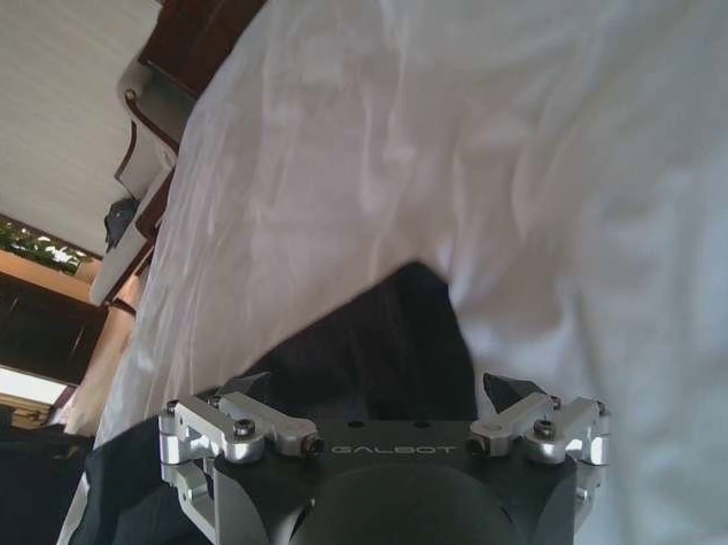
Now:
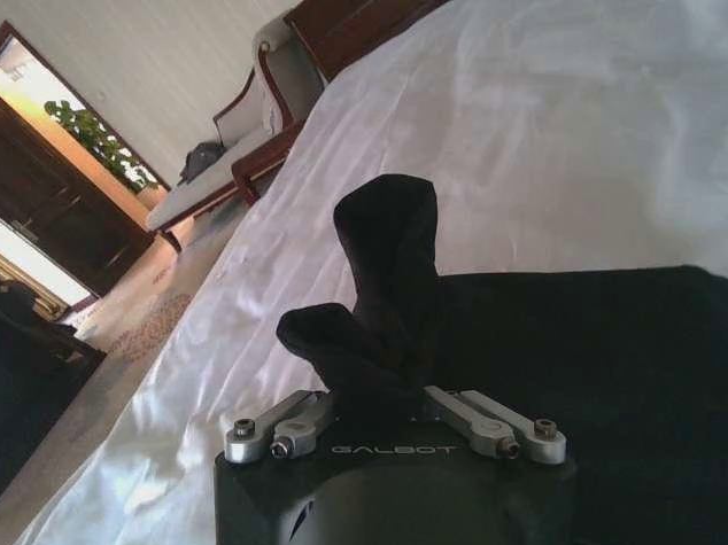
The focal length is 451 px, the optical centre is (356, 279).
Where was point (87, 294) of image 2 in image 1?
[63, 387]
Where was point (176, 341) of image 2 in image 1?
[105, 413]
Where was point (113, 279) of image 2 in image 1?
[83, 363]
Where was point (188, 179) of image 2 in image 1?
[114, 243]
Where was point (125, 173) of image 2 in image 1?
[55, 258]
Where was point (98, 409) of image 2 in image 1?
hidden
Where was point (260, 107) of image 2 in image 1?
[153, 151]
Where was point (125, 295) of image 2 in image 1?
[100, 374]
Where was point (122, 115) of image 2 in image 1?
[22, 204]
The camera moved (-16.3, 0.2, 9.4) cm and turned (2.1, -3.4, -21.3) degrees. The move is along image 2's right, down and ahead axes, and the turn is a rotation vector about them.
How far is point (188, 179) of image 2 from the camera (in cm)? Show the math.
In image 1: (114, 243)
Lens distortion: small
Without the rotation = (114, 243) rotated by (-2.1, 3.4, 21.3) degrees = (173, 182)
Disparity in x = 173 - 188 = -15 px
Pixels from centre = 173 - 356 = -183 px
Depth = (focal length * move right - pixels from centre * move ahead) / disparity = (451 * (-16.3) - (-183) * 9.4) / (-15) = (-7351.3 - (-1720.2)) / (-15) = -5631.1 / (-15) = 375.4 cm
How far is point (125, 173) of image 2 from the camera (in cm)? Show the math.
In image 1: (55, 258)
Lens distortion: small
Without the rotation = (55, 258) rotated by (-2.1, 3.4, 21.3) degrees = (117, 176)
Disparity in x = 117 - 125 = -8 px, too small to triangulate
Estimated depth: about 488.6 cm
